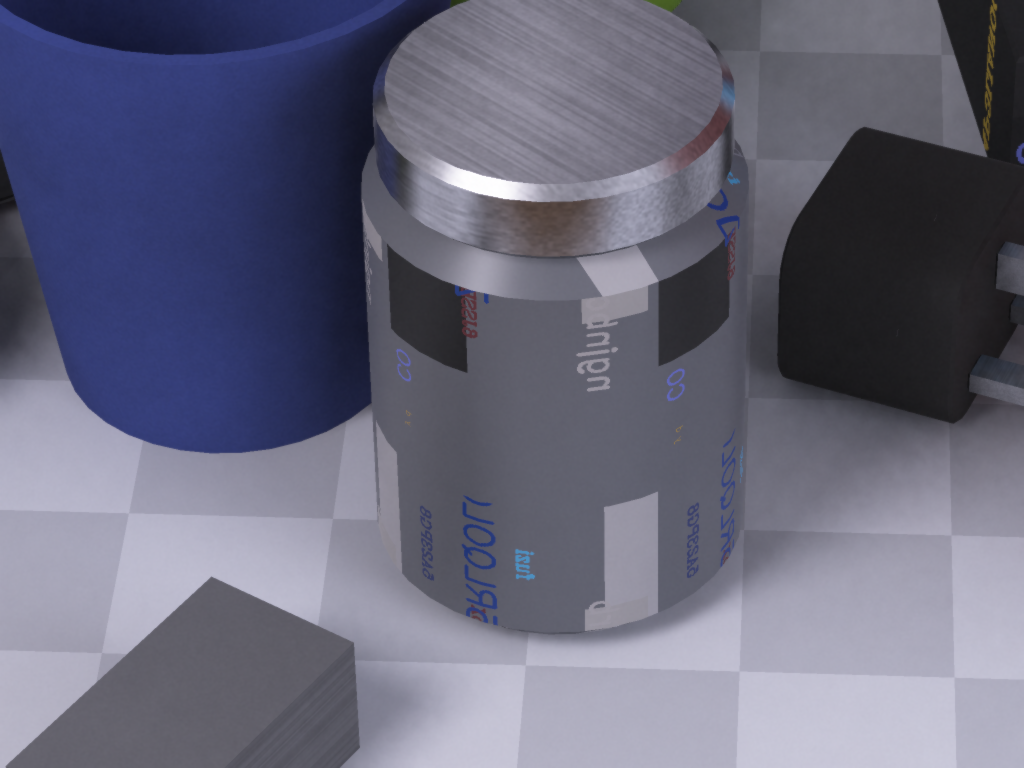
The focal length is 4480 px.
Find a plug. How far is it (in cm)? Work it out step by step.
Position in the image: (906, 278)
Edges: (884, 404), (948, 148)
Size in pixels = √((948 − 884)² + (404 − 148)²) = 264 px
Physical size ≈ 4.9 cm
Depth = focal length × physical size / size in pixels = 4480 × 4.9 / 264 = 83.2 cm
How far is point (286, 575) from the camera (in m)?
0.79
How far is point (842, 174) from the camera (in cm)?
81.6
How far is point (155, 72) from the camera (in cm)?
74.4
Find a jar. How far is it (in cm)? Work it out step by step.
Position in the image: (557, 311)
Edges: (367, 316), (746, 316)
Size in pixels = 746 − 367 = 379 px
Physical size ≈ 6.4 cm
Depth = focal length × physical size / size in pixels = 4480 × 6.4 / 379 = 75.7 cm
